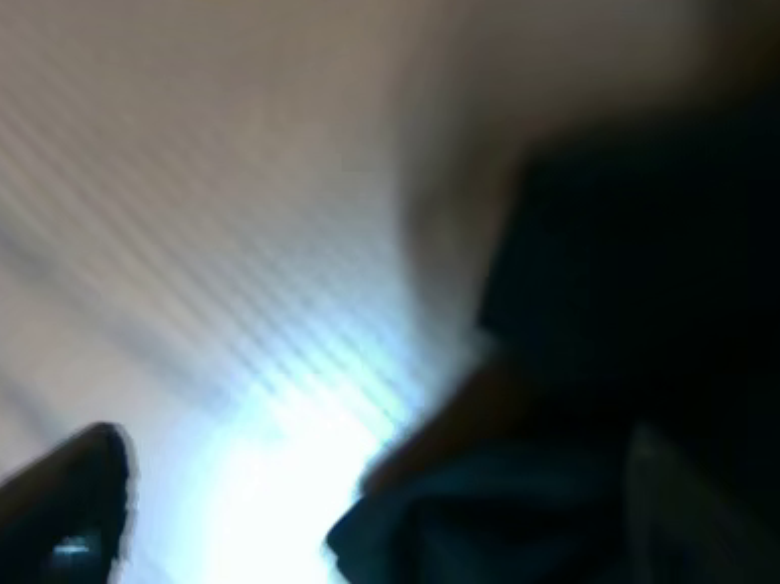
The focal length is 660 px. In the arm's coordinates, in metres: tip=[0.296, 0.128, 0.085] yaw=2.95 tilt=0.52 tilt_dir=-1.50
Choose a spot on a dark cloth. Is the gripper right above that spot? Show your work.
Dark cloth: pixel (748, 271)
Spot straight below the gripper: (409, 352)
Gap right in the image: about 0.088 m
Gap up in the image: about 0.025 m
Image right, in the arm's axes = (cos(yaw), sin(yaw)) = (cos(2.95), sin(2.95)) = (-0.982, 0.190)
Image up, in the arm's axes = (-sin(yaw), cos(yaw)) = (-0.190, -0.982)
Move = gap right * image right + gap up * image up = 0.088 * (-0.982, 0.190) + 0.025 * (-0.190, -0.982) = (-0.091, -0.008) m
Target = tip + move = (0.296, 0.128) + (-0.091, -0.008) = (0.205, 0.120) m
Distance to move = sqrt((-0.091)^2 + (-0.008)^2) = 0.091 m
Lined up (within 0.02 m)? 0.091 >= 0.02, so no
